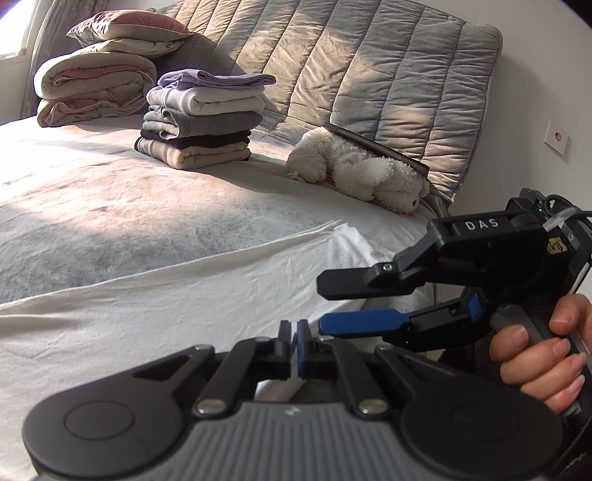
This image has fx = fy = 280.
(1) Which is farther from the spot the photo was taken from, pixel <500, 256> or pixel <116, 132>?
A: pixel <500, 256>
B: pixel <116, 132>
Solution: B
(2) Estimate the real-world distance between pixel <167, 339> and pixel <169, 228>.
A: 15 cm
B: 8 cm
Solution: A
(3) How far does pixel <167, 339> lie from the point of view of this shot?
A: 16 cm
B: 8 cm
Solution: A
(4) Could you check if pixel <286, 286> is closer to the camera than 30 cm?
A: Yes
B: No
Solution: A
(5) From this vantage point, how far off is pixel <388, 359>?
A: 18 cm
B: 8 cm
C: 4 cm
Solution: B
(6) What's the length of the vector from pixel <388, 359> to pixel <116, 132>?
A: 80 cm
B: 29 cm
C: 133 cm
D: 48 cm
Solution: A
(7) Pick the farther one: pixel <169, 228> or pixel <340, 122>.
A: pixel <169, 228>
B: pixel <340, 122>
Solution: B
